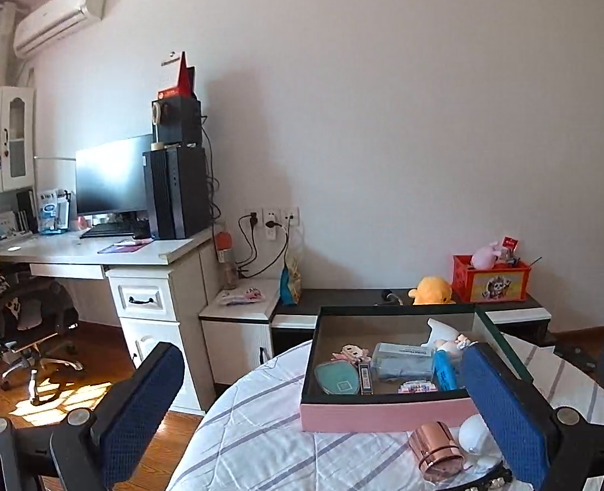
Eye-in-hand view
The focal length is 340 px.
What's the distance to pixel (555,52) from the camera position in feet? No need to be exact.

4

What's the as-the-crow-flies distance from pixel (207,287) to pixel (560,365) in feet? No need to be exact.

4

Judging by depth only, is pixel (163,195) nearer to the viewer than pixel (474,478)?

no

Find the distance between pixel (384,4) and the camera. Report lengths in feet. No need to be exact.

4

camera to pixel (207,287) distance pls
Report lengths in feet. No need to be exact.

5

